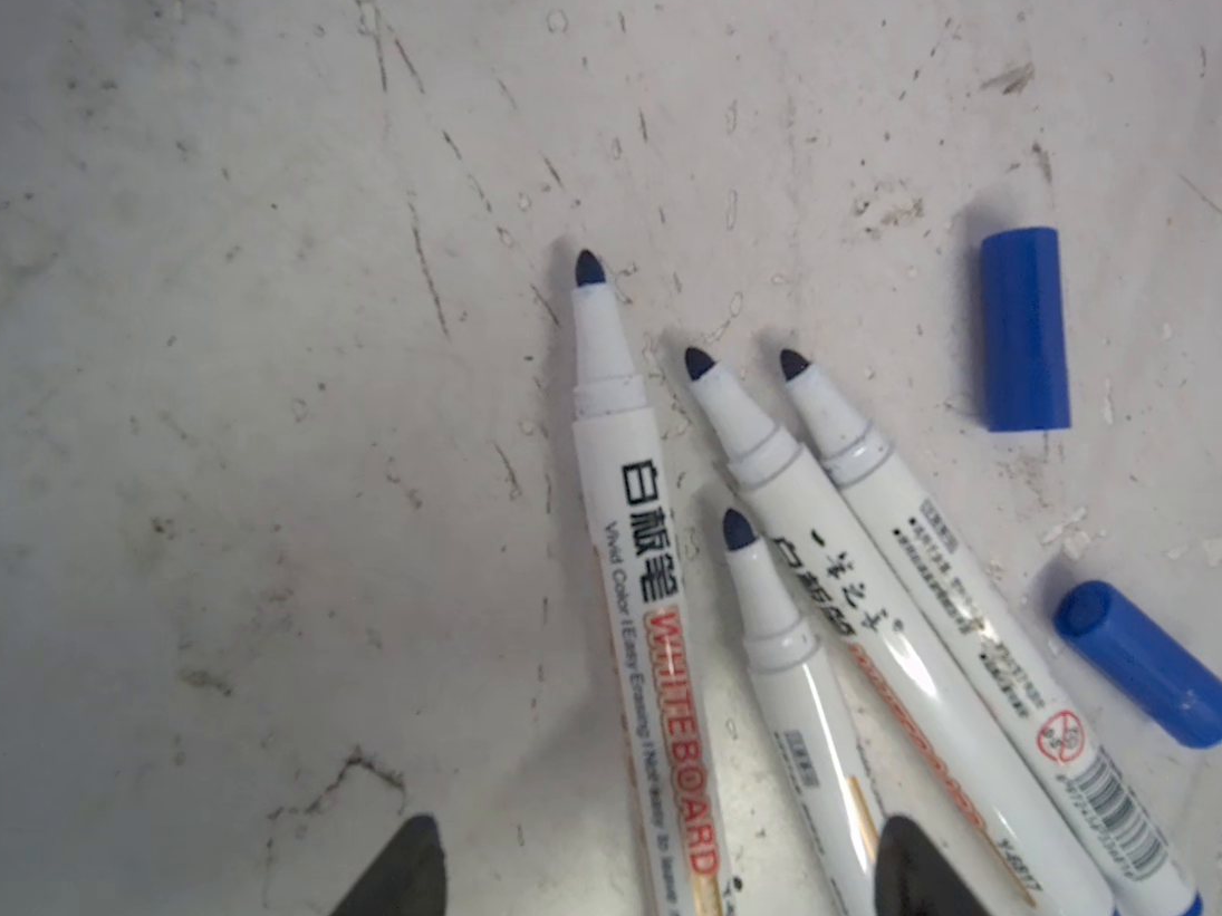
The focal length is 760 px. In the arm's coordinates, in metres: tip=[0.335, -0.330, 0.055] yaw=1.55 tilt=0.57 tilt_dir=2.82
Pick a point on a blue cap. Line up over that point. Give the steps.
Blue cap: pixel (1106, 627)
Where the gripper would land: (626, 782)
Offset right in the picture ≈ 0.089 m
Offset up in the picture ≈ 0.021 m
Picture right, in the arm's axes = (cos(yaw), sin(yaw)) = (cos(1.55), sin(1.55)) = (0.021, 1.000)
Picture up, in the arm's axes = (-sin(yaw), cos(yaw)) = (-1.000, 0.021)
Move = offset right × picture right + offset up × picture up = 0.089 × (0.021, 1.000) + 0.021 × (-1.000, 0.021) = (-0.019, 0.089) m
New position = tip + move = (0.335, -0.330) + (-0.019, 0.089) = (0.316, -0.241) m
Length of the move = √((-0.019)² + 0.089²) = 0.091 m
Already lined up (within 0.02 m)? 0.091 ≥ 0.02, so no
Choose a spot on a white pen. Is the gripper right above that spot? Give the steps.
White pen: pixel (921, 543)
Where the gripper would land: (626, 782)
Offset right in the picture ≈ 0.049 m
Offset up in the picture ≈ 0.036 m
Picture right, in the arm's axes = (cos(yaw), sin(yaw)) = (cos(1.55), sin(1.55)) = (0.021, 1.000)
Picture up, in the arm's axes = (-sin(yaw), cos(yaw)) = (-1.000, 0.021)
Move = offset right × picture right + offset up × picture up = 0.049 × (0.021, 1.000) + 0.036 × (-1.000, 0.021) = (-0.035, 0.050) m
New position = tip + move = (0.335, -0.330) + (-0.035, 0.050) = (0.300, -0.280) m
Length of the move = √((-0.035)² + 0.050²) = 0.061 m
Lined up (within 0.02 m)? 0.061 ≥ 0.02, so no
